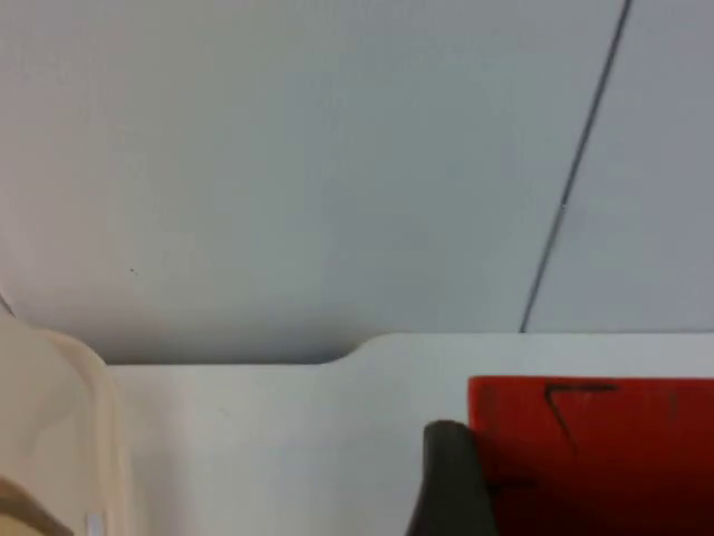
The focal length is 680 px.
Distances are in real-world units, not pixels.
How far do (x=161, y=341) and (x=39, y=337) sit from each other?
0.225 m

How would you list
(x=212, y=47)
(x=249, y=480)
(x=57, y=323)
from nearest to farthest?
(x=212, y=47) < (x=249, y=480) < (x=57, y=323)

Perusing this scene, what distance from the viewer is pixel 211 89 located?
1.202ft

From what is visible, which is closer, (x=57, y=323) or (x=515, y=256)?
(x=515, y=256)

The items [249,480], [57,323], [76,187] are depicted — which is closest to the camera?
[76,187]

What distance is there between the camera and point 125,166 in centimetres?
41.1

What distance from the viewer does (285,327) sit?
0.549m

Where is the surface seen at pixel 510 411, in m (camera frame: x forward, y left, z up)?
(0.112, -0.025, -0.020)

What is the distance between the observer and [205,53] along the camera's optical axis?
0.348 meters

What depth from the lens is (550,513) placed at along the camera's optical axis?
0.355 feet

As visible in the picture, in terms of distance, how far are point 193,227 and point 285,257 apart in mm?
66

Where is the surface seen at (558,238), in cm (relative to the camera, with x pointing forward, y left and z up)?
(46.5, -13.8, 3.3)

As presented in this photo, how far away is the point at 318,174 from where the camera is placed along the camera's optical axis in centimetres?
41.5

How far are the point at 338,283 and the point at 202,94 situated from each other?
181 millimetres

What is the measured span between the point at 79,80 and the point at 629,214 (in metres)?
0.341

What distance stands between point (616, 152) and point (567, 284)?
0.418 feet

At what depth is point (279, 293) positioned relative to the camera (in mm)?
512

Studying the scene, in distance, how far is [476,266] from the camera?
0.488 meters

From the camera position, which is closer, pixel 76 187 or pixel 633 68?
pixel 633 68

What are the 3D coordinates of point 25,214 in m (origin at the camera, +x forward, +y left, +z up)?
(0.442, 0.213, 0.047)

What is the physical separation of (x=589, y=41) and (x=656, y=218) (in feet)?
0.503

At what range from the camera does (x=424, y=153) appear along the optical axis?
0.403m

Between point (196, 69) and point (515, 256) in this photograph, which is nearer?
point (196, 69)
